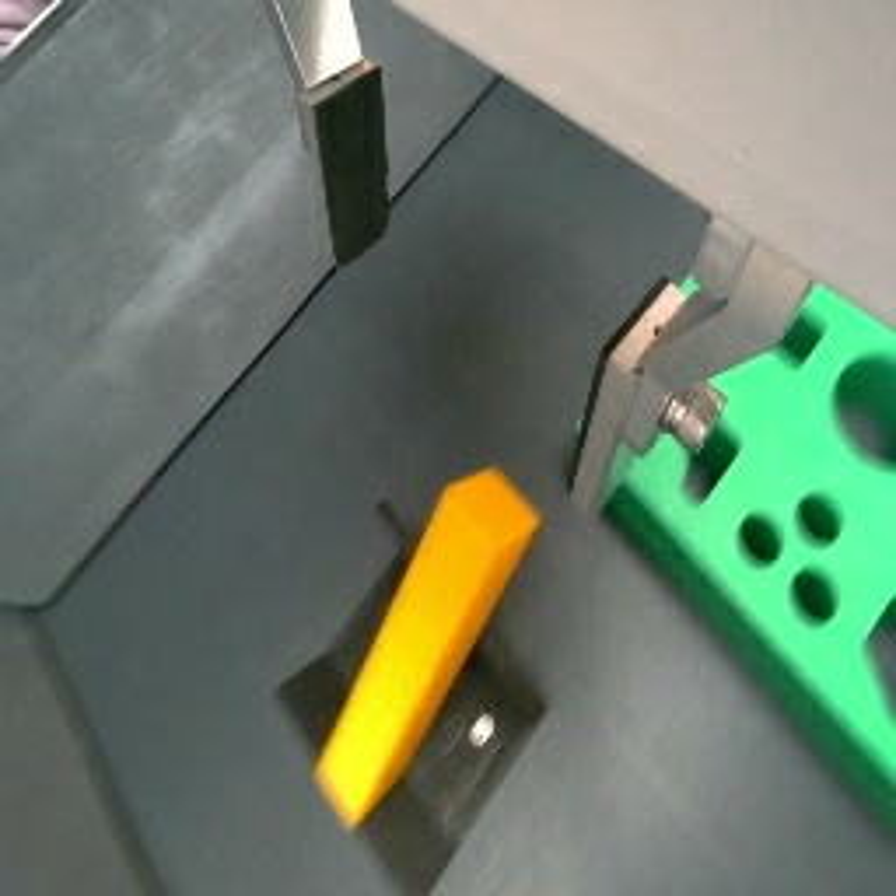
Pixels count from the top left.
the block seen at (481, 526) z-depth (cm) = 23.2
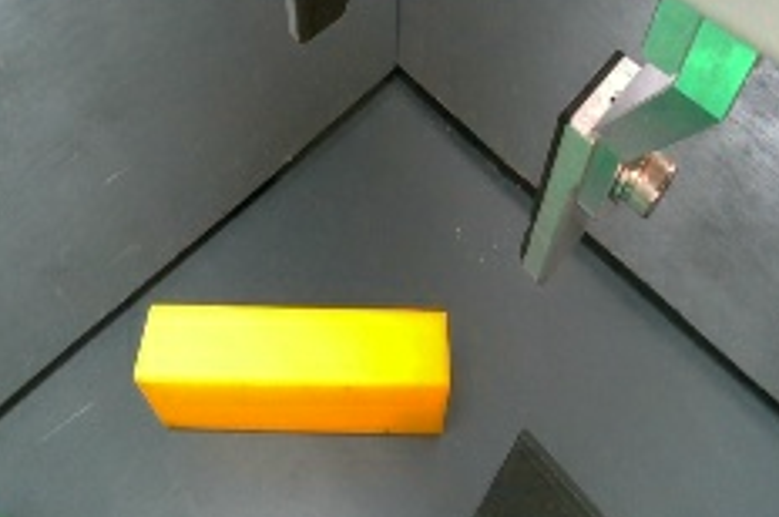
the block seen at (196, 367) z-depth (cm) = 25.0
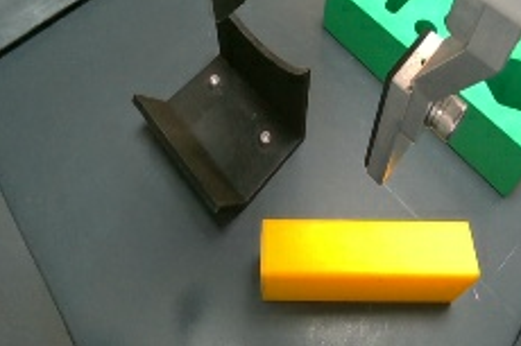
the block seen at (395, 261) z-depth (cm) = 24.2
